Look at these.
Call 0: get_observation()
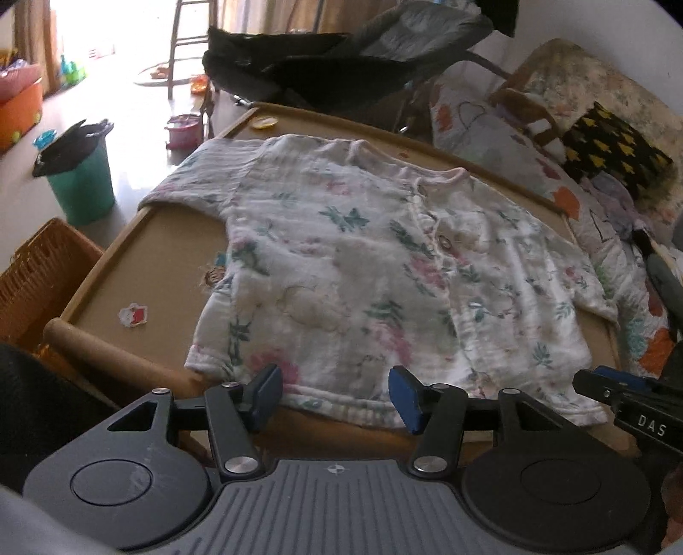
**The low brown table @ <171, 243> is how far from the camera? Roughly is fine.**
8 inches

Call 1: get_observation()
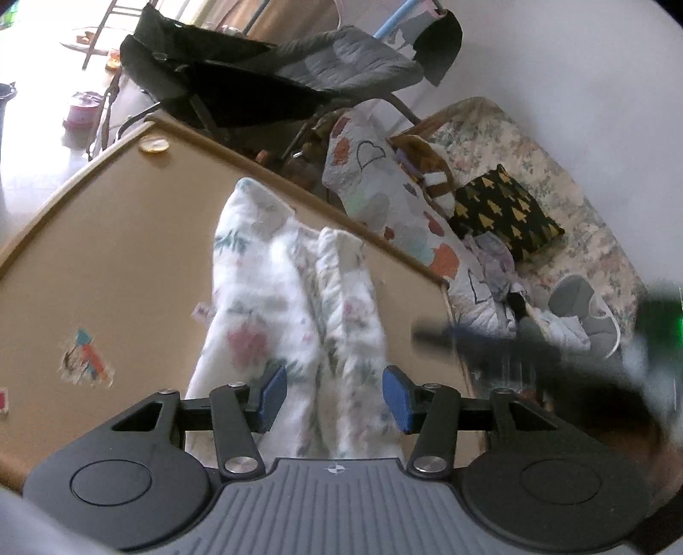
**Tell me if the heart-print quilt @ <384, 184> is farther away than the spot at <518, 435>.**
yes

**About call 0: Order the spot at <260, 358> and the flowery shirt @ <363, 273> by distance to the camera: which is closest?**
the spot at <260, 358>

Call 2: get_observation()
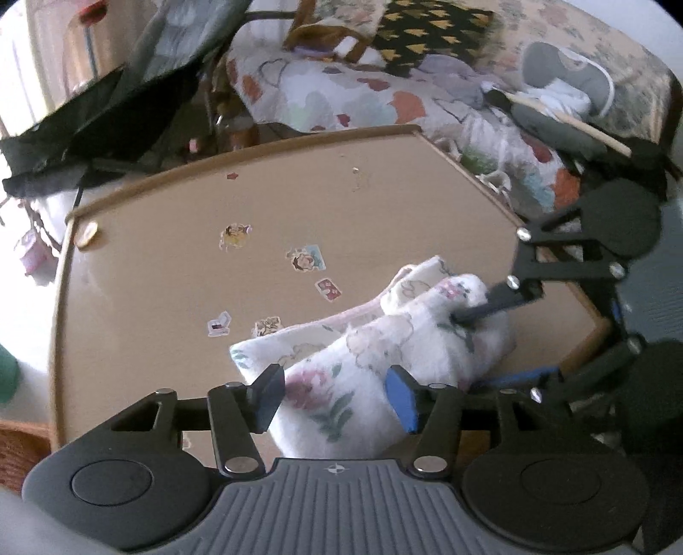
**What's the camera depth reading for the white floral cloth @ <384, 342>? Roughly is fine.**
7 inches

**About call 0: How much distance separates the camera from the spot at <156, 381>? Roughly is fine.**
6 inches

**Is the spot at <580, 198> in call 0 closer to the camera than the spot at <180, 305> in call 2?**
no

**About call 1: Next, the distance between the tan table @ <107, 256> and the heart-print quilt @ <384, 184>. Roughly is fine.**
34 inches

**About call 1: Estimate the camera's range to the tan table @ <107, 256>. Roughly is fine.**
7 inches

